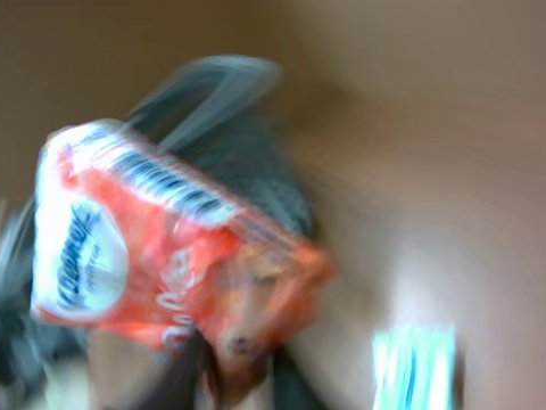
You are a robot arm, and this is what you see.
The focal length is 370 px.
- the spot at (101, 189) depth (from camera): 8.6 centimetres
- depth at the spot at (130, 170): 8.7 centimetres
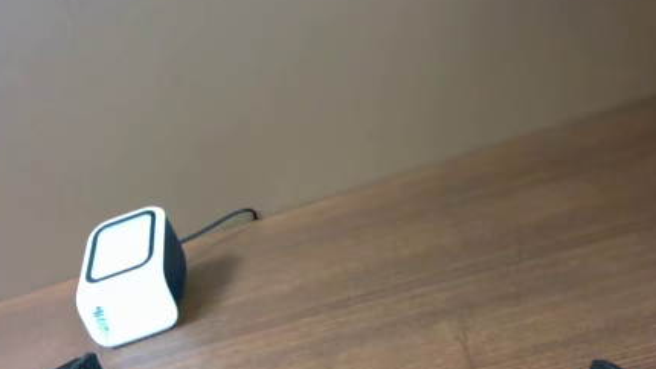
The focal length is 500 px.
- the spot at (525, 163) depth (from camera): 53.8 centimetres
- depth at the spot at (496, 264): 40.2 centimetres
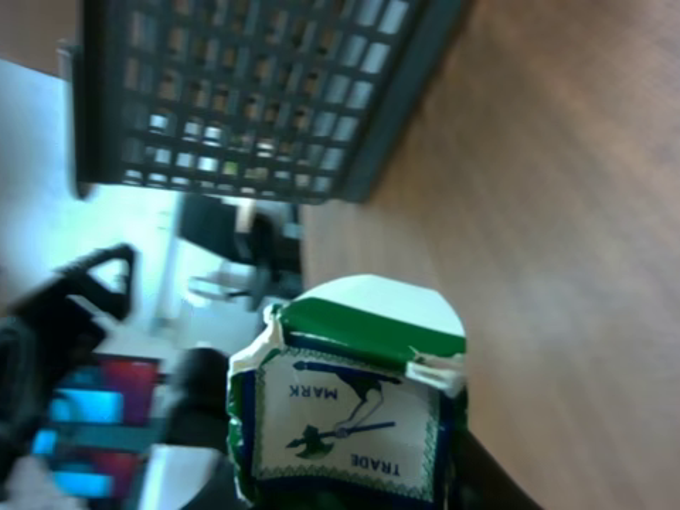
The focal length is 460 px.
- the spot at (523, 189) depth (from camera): 26.0 centimetres
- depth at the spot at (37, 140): 260.4 centimetres
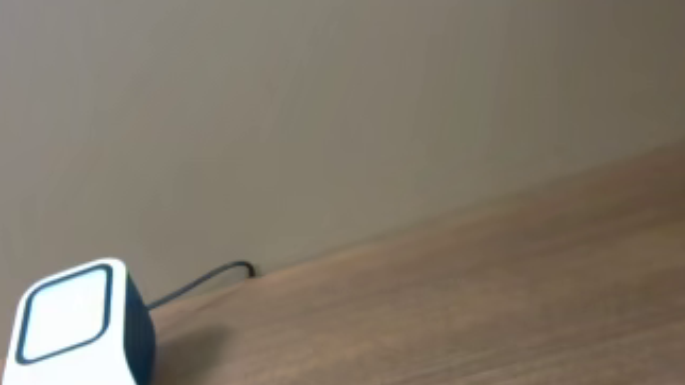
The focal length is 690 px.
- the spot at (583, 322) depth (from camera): 41.2 centimetres
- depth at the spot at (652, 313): 39.8 centimetres
